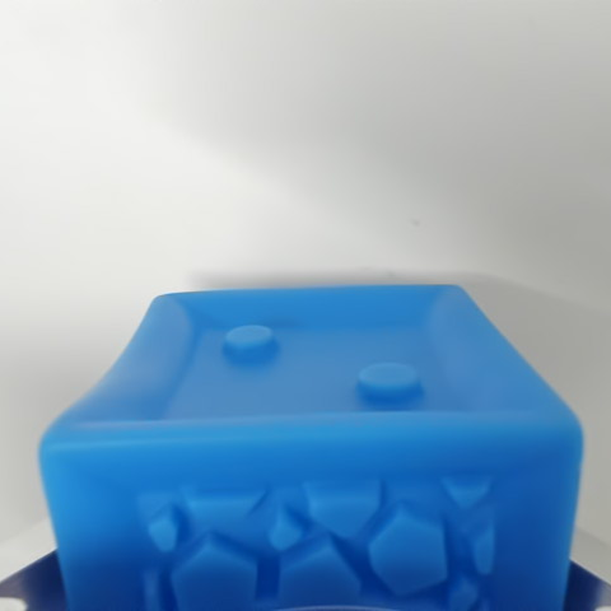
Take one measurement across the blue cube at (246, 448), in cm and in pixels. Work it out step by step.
Physical size ~ 5.7 cm
Edges: (41, 448), (581, 448)
Size in pixels = 581 - 41 = 540 px
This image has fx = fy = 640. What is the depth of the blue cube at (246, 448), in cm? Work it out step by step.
Depth = focal length * physical size / size in pixels = 640 * 5.7 / 540 = 6.8 cm
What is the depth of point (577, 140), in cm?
11.8
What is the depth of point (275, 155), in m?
0.119
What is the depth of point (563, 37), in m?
0.113
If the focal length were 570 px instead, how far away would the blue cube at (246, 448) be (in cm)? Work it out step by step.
Depth = focal length * physical size / size in pixels = 570 * 5.7 / 540 = 6.0 cm
